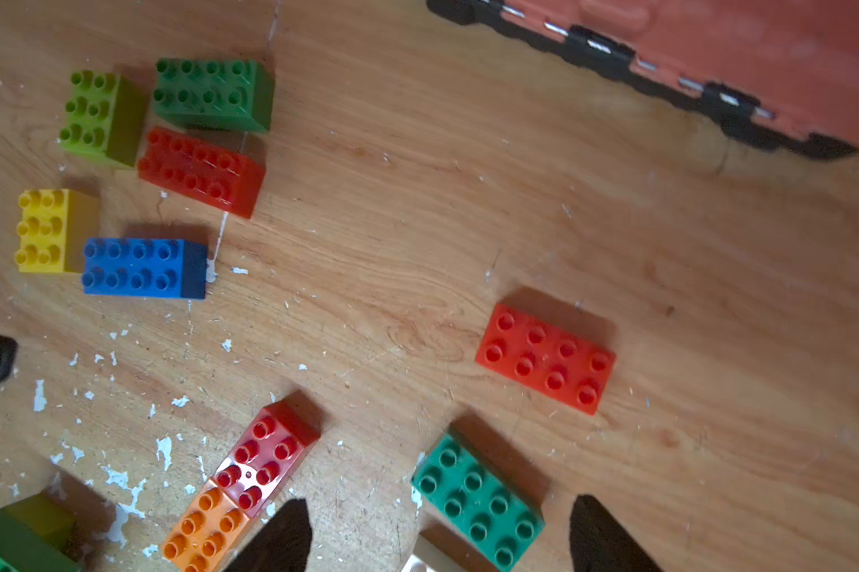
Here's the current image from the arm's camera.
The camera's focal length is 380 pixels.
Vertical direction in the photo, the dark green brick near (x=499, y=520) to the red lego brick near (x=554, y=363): up.
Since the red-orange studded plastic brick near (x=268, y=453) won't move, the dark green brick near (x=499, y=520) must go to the left in the image to meet it.
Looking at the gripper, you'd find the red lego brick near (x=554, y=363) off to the right in this shot.
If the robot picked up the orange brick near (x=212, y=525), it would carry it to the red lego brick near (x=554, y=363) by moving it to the right in the frame.
